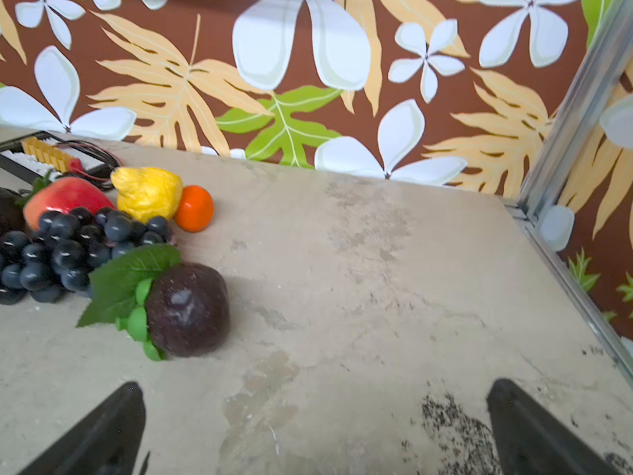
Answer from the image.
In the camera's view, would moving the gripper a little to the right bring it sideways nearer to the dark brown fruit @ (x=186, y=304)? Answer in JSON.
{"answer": "no"}

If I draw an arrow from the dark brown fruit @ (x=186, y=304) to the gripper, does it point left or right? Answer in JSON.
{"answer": "right"}

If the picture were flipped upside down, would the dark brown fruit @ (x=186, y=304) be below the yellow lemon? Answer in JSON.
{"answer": "no"}

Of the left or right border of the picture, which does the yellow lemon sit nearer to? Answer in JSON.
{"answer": "left"}

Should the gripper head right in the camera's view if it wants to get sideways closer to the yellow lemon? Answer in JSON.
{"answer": "no"}

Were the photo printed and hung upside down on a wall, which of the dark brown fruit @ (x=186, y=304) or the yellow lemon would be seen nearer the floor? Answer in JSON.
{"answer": "the yellow lemon"}

